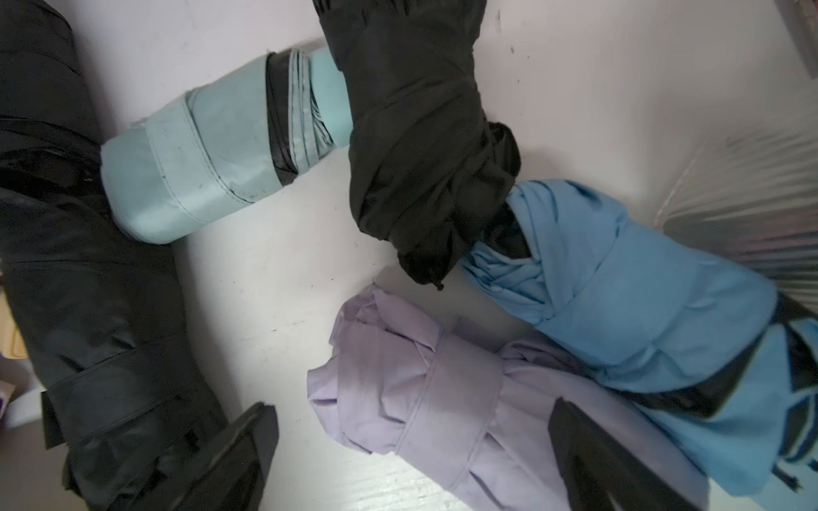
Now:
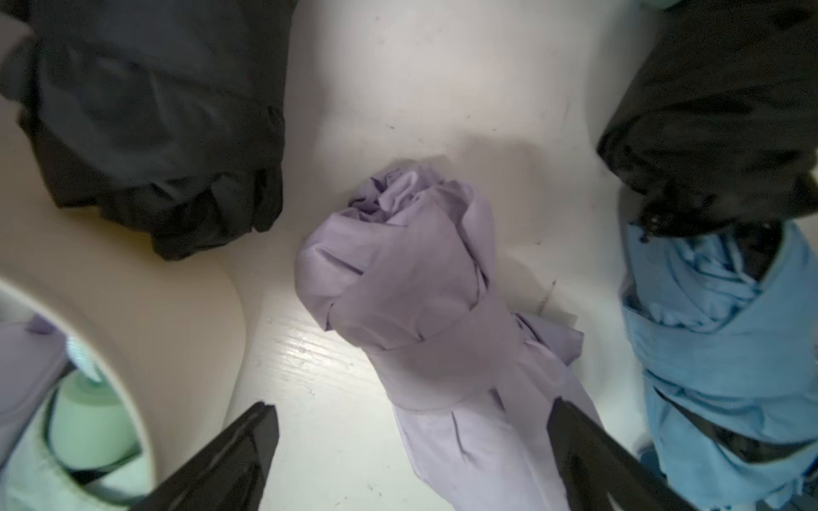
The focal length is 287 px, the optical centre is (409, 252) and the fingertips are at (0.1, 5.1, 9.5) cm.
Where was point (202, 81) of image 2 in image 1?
[127, 420]
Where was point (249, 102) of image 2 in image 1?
[159, 407]
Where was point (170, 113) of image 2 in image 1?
[118, 450]
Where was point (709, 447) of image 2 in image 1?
[673, 420]
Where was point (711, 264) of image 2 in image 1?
[493, 269]
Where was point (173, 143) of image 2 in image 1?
[123, 464]
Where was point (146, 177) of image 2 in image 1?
[116, 492]
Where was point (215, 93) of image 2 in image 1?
[138, 420]
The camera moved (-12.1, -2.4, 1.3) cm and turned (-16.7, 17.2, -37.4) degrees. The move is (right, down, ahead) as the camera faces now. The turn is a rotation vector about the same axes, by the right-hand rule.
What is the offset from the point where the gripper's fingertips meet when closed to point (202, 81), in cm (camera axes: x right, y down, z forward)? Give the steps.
Same point in image 1: (127, 420)
Lens distortion: small
Corrected for the turn = (127, 420) rotated by (16.7, -17.2, 37.4) degrees = (-152, 56)
Disparity in x = -152 - 202 = -354 px
Pixels from centre = -152 - 409 = -561 px
Depth = (focal length * move right - pixels from centre * move ahead) / disparity = (287 * (-12.1) - (-561) * 1.3) / (-354) = (-3472.7 - (-729.3)) / (-354) = -2743.4 / (-354) = 7.7 cm
Right of the camera ~ -5.6 cm
Down from the camera ~ -4.3 cm
Offset = (right, down, depth) - fingertips = (-5.6, -4.3, 7.7) - (0.1, 5.1, 9.5) = (-5.7, -9.4, -1.8) cm
Would closing now pinch that exact spot? no
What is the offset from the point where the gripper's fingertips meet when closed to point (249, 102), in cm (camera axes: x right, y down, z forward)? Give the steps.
Same point in image 1: (159, 407)
Lens distortion: small
Corrected for the turn = (159, 407) rotated by (16.7, -17.2, 37.4) degrees = (-79, 76)
Disparity in x = -79 - 249 = -328 px
Pixels from centre = -79 - 409 = -488 px
Depth = (focal length * move right - pixels from centre * move ahead) / disparity = (287 * (-12.1) - (-488) * 1.3) / (-328) = (-3472.7 - (-634.4)) / (-328) = -2838.3 / (-328) = 8.7 cm
Right of the camera ~ -4.9 cm
Down from the camera ~ -4.2 cm
Offset = (right, down, depth) - fingertips = (-4.9, -4.2, 8.7) - (0.1, 5.1, 9.5) = (-5.0, -9.3, -0.8) cm
Would closing now pinch that exact spot? no
